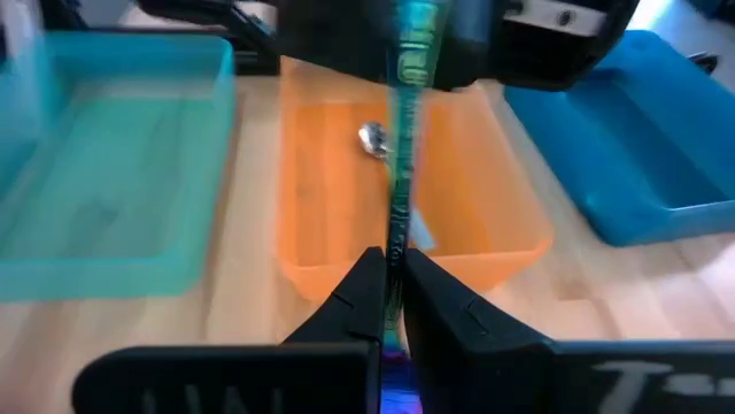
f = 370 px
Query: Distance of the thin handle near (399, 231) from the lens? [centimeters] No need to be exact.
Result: 10 centimetres
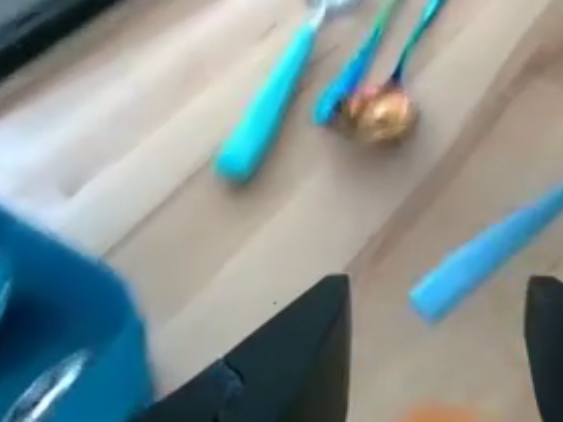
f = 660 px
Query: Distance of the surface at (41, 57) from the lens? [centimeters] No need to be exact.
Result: 41 centimetres
